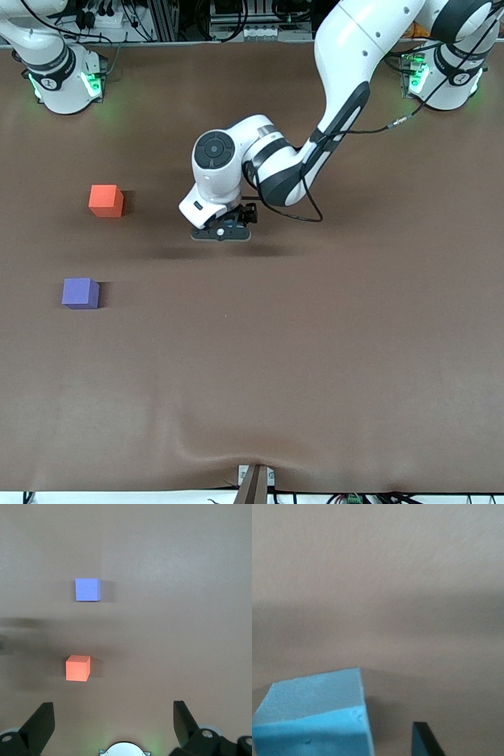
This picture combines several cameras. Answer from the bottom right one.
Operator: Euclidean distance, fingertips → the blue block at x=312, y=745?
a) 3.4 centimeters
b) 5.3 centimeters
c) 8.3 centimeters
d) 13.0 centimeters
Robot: a
